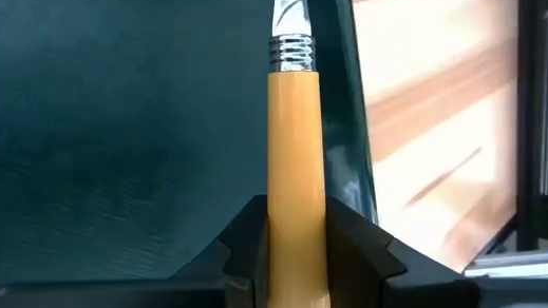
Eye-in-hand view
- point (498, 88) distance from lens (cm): 29.8
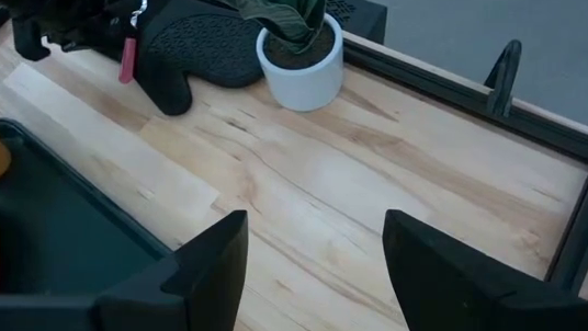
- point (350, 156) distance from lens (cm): 41.2
